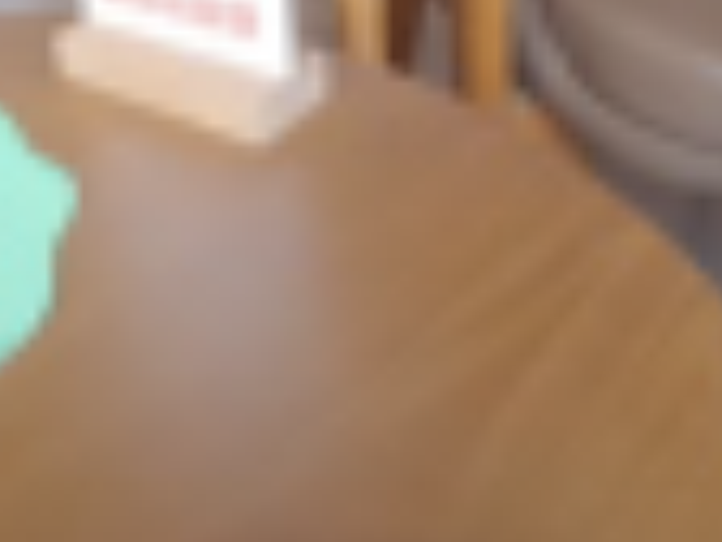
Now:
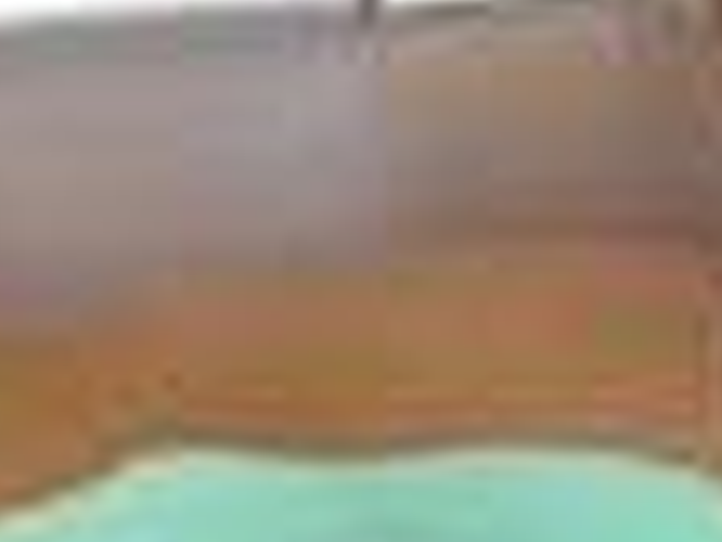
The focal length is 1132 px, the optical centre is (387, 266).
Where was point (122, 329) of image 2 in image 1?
out of view
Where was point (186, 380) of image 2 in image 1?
out of view
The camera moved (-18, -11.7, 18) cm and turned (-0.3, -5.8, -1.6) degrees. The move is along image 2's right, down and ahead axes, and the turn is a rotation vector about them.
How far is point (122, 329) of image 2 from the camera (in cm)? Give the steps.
Same point in image 1: out of view, so can't triangulate
Depth by eye ≈ 30.6 cm
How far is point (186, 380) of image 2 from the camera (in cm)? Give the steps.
Same point in image 1: out of view, so can't triangulate
Depth by eye ≈ 29.0 cm
